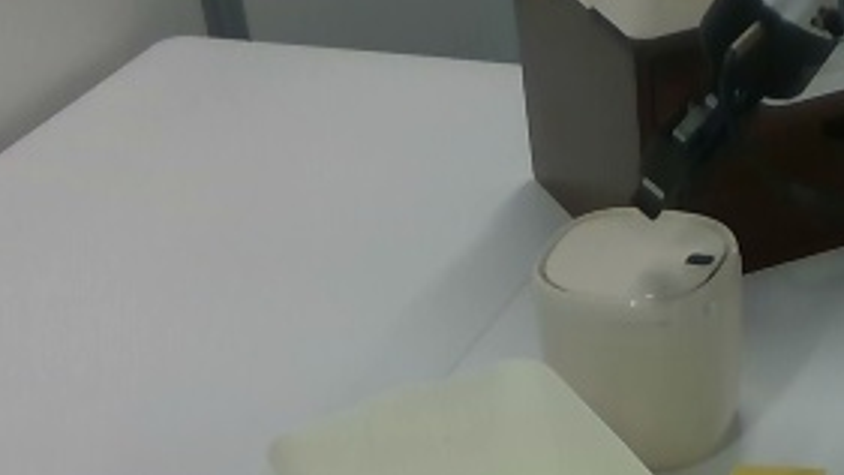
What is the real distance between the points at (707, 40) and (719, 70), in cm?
1.9
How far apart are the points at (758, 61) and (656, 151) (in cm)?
8.5
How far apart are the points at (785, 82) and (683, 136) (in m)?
0.067
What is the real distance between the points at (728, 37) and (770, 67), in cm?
3.0
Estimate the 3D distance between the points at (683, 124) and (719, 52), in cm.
4.6
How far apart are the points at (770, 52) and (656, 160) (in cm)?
10.6
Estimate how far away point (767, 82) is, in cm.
105.9
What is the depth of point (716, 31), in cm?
105.8
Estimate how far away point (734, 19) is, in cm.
104.6
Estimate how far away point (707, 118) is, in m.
1.079
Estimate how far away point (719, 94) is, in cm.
107.1
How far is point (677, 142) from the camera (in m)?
1.070
